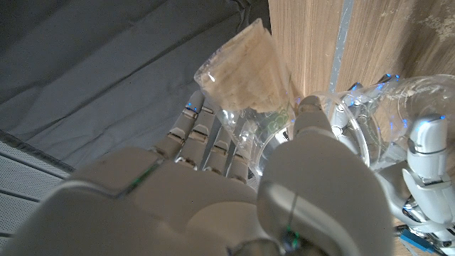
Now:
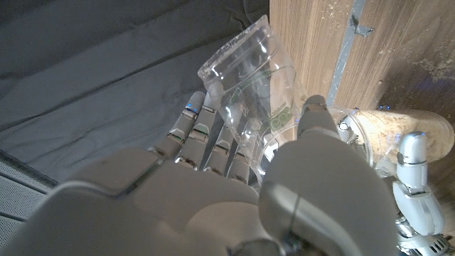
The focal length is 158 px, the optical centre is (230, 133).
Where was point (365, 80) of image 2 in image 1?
[368, 47]
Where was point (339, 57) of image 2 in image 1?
[340, 27]
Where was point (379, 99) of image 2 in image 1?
[384, 67]
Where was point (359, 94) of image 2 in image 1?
[363, 65]
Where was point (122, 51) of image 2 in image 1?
[125, 49]
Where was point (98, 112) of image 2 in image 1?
[112, 109]
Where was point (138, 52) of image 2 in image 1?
[140, 49]
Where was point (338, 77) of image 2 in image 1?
[341, 49]
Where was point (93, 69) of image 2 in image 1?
[102, 70]
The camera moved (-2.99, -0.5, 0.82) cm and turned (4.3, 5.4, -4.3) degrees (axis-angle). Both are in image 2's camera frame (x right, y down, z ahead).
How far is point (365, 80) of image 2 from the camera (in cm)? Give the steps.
In image 1: (368, 47)
Lens distortion: small, but non-square pixels can throw off triangulation
Depth by eye ~ 28.1 cm
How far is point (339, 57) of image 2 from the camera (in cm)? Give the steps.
In image 1: (340, 27)
Lens distortion: small, but non-square pixels can throw off triangulation
Depth by eye ~ 31.1 cm
